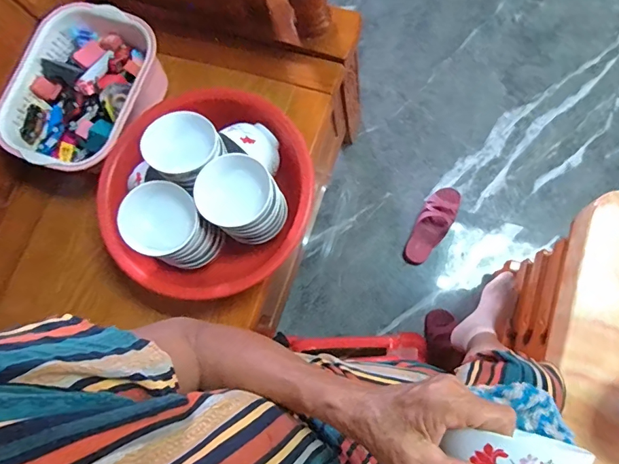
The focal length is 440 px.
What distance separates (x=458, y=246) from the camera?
1149 millimetres

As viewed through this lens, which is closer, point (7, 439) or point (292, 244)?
point (7, 439)

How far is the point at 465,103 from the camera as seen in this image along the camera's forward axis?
1.276m

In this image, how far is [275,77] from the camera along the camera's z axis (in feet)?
3.107

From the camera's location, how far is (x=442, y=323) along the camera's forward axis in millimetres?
1066

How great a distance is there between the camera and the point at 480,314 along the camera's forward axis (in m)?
0.839

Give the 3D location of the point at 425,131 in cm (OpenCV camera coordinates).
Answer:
(34.7, -29.2, 128.2)

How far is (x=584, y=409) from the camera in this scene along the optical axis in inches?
19.52

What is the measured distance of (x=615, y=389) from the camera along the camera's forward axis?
499 mm

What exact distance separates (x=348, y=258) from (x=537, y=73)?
2.625 feet

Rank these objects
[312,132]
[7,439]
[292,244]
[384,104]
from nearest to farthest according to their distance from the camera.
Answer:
[7,439]
[292,244]
[312,132]
[384,104]

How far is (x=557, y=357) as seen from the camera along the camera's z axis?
1.747 feet

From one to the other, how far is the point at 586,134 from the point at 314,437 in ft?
4.092

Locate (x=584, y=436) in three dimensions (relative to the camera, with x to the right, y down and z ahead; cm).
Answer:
(34.1, 25.4, 48.7)

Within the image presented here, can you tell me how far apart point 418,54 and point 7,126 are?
103.0cm

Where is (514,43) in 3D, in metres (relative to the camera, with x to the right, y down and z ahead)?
(0.625, -0.567, 1.314)

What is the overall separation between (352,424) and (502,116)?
3.918 feet

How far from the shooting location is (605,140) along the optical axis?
3.866ft

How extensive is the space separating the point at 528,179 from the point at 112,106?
3.316 feet

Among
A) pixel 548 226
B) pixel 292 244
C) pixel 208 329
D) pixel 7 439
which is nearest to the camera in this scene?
pixel 7 439

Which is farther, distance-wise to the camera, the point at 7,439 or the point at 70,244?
the point at 70,244

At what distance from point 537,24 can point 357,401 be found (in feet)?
4.737

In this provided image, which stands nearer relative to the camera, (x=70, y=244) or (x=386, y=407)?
(x=386, y=407)
